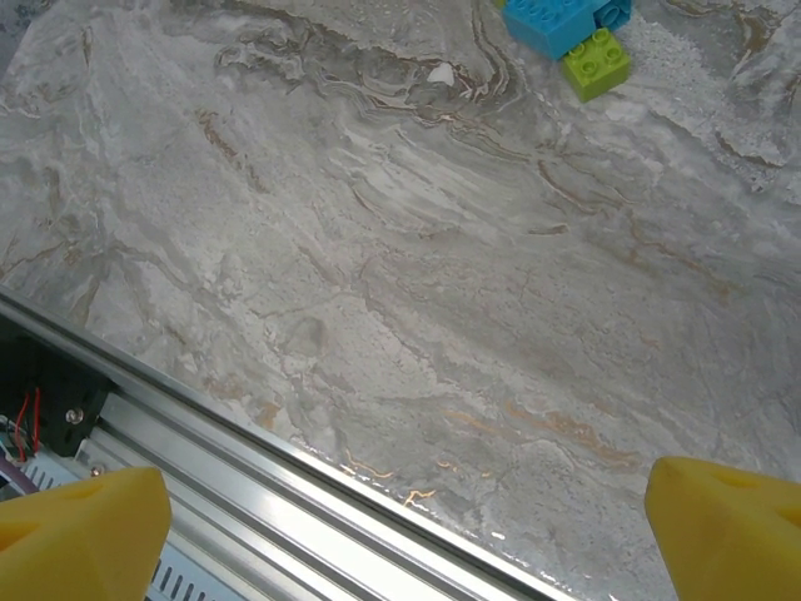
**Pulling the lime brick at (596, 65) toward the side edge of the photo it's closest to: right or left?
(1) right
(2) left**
1

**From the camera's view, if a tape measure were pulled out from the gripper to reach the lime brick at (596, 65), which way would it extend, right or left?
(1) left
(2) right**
2

